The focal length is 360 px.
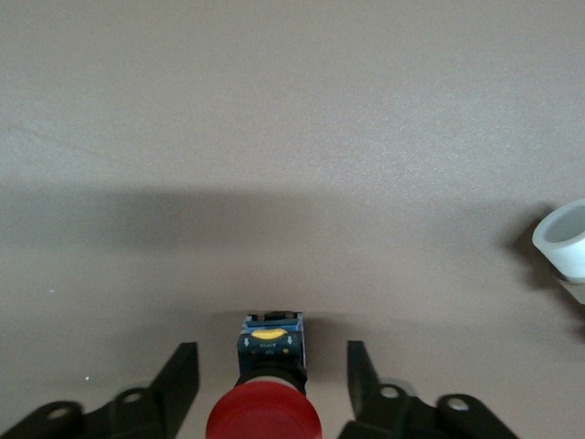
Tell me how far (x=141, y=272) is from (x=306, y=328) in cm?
9.3

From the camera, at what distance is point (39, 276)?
0.186 m

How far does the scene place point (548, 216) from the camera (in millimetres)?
181

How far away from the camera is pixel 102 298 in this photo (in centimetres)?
18.8

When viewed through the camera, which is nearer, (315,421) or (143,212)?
(315,421)

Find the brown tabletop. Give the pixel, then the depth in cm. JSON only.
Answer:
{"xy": [292, 137], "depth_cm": 17.9}

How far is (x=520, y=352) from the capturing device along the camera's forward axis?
0.636ft

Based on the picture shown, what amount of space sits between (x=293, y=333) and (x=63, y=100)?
161mm

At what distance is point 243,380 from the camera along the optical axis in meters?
0.138

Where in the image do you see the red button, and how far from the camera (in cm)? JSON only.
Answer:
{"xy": [265, 419], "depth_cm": 11.1}

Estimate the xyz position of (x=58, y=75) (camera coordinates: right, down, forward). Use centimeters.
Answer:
(-11.7, -7.4, 17.4)

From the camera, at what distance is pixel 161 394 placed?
0.388ft

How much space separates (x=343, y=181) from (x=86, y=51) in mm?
143

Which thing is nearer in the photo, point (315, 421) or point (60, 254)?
point (315, 421)

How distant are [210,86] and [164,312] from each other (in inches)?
4.71

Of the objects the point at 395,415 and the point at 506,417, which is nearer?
the point at 395,415

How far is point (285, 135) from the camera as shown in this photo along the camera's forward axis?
179mm

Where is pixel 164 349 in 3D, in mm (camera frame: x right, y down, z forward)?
(-71, 69, 191)

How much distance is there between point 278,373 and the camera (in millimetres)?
140
